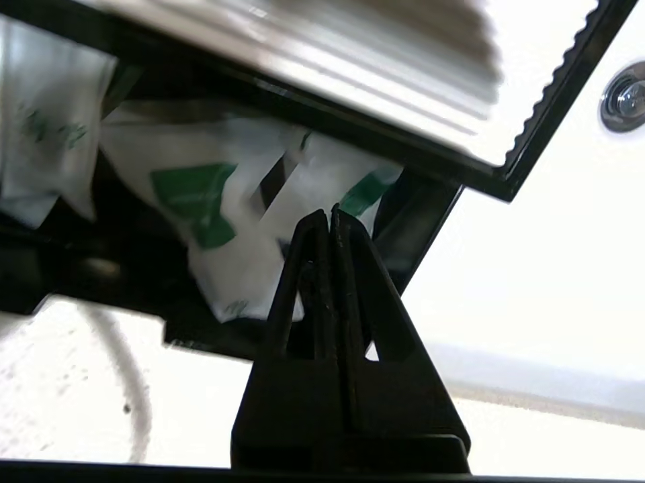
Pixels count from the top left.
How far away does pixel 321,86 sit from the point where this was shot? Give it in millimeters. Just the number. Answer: 122
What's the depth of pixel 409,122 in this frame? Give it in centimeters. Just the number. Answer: 13.2
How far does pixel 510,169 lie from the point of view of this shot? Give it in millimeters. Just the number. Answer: 142
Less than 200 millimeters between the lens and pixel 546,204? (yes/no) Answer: no
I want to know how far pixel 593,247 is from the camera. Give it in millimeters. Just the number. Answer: 467
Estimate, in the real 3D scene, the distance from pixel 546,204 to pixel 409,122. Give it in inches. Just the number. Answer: 14.4
